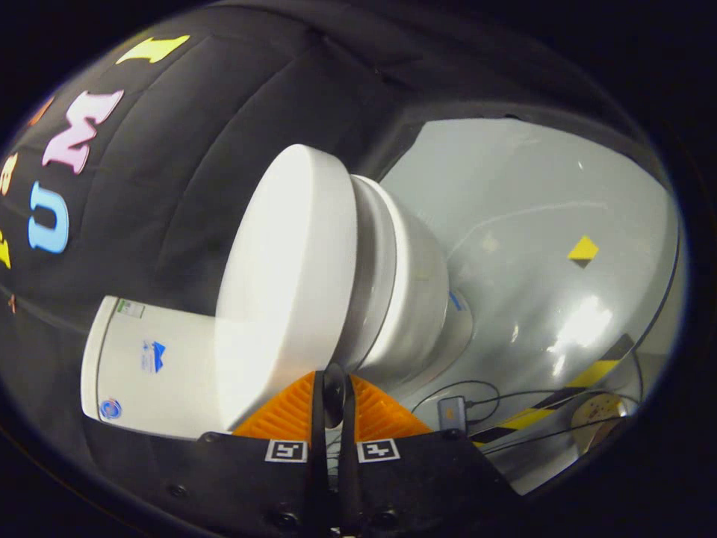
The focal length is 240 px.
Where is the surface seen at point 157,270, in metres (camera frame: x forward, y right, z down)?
(0.725, -0.785, -0.002)

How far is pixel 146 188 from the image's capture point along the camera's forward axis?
1.720 ft

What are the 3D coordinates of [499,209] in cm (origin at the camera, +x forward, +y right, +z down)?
(51.7, 34.9, -16.9)

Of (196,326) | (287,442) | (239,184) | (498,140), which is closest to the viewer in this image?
(287,442)

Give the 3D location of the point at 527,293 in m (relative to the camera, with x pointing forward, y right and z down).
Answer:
(0.394, 0.333, 0.049)

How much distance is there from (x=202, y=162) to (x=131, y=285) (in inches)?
25.95

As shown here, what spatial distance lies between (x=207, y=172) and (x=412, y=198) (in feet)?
2.13

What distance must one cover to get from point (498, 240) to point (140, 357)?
0.79 meters

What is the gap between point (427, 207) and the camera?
0.66 meters

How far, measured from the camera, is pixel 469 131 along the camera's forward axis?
23.86 inches

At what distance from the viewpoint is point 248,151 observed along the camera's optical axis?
2.080ft

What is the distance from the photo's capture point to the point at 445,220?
615mm

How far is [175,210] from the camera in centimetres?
63.5

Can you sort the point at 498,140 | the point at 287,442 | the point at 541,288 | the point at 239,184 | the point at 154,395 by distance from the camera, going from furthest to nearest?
the point at 239,184 > the point at 498,140 > the point at 541,288 > the point at 154,395 > the point at 287,442

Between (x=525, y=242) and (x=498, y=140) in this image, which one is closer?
(x=525, y=242)

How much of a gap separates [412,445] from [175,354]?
1.628ft

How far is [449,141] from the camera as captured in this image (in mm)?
652

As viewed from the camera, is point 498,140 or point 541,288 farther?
point 498,140

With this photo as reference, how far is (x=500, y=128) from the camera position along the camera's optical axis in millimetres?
534

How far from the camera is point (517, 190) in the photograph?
49.1 cm

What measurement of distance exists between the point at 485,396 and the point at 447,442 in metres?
0.40

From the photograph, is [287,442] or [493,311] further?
[493,311]

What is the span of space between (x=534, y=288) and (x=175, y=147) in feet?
3.32
